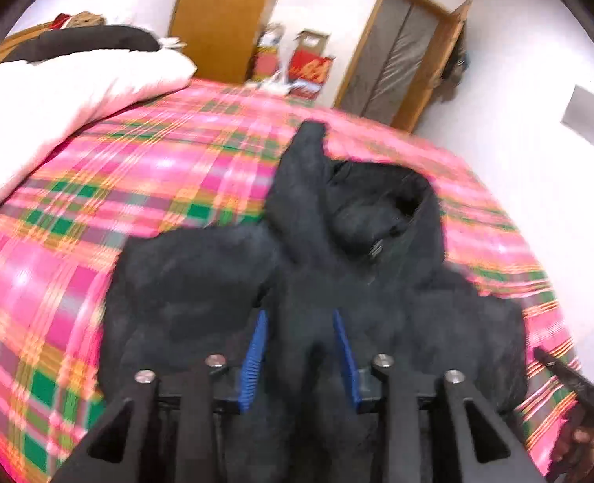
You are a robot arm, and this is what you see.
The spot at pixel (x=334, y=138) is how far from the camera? 652 millimeters
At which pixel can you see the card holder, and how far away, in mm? No card holder in this image
